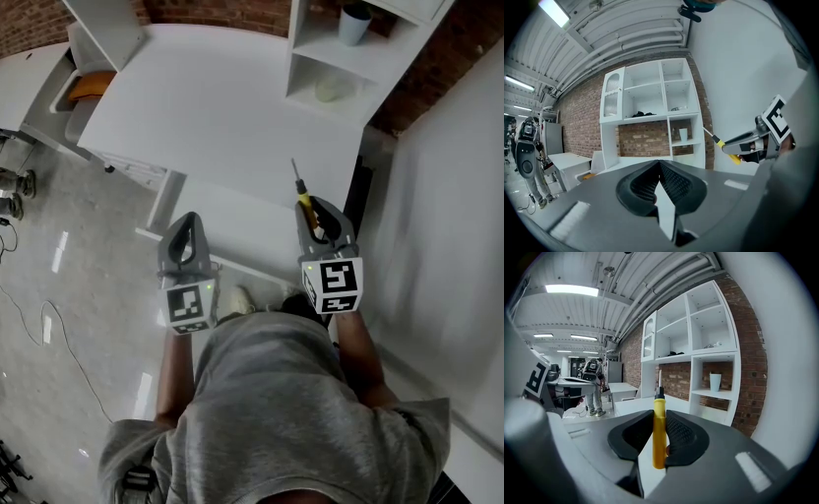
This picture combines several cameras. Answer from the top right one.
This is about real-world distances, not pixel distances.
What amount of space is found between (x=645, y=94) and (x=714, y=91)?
0.84 m

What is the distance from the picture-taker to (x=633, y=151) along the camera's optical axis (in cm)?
94.7

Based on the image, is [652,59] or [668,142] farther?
[652,59]

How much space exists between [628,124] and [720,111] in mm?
1169

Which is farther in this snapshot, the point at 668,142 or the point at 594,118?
the point at 594,118

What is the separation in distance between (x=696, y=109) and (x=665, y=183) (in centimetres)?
64.1

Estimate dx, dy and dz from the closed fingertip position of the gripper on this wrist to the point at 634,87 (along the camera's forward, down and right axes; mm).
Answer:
(568, -431, -273)

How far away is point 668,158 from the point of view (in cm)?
80.6

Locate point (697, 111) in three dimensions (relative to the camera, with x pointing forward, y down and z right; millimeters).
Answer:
(603, -117, 317)

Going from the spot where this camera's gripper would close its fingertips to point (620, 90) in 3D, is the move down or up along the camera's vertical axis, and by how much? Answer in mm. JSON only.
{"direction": "up", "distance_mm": 410}

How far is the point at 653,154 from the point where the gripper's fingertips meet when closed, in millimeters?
882

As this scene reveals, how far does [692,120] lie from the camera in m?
0.76

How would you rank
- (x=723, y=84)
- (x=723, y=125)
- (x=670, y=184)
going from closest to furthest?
(x=670, y=184) → (x=723, y=84) → (x=723, y=125)

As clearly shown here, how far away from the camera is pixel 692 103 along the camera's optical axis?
0.69 metres

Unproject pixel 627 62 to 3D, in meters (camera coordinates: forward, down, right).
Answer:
(1.114, -1.200, -0.642)

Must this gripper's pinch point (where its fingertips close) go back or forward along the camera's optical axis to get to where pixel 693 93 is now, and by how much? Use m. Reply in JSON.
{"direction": "forward", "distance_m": 0.539}

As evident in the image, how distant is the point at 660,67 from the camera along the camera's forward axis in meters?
0.67

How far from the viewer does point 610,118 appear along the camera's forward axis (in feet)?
2.16

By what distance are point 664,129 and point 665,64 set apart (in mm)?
794

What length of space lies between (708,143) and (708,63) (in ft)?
3.46

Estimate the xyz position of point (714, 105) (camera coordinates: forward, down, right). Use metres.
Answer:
(0.803, -0.244, 0.676)

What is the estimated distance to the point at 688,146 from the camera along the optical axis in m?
0.89

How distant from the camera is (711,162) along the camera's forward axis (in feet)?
2.79

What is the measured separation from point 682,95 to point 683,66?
364 millimetres

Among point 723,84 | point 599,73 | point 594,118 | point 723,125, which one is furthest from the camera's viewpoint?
point 599,73

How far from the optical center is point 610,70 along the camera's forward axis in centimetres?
113.6

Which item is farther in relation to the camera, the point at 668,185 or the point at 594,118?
the point at 594,118
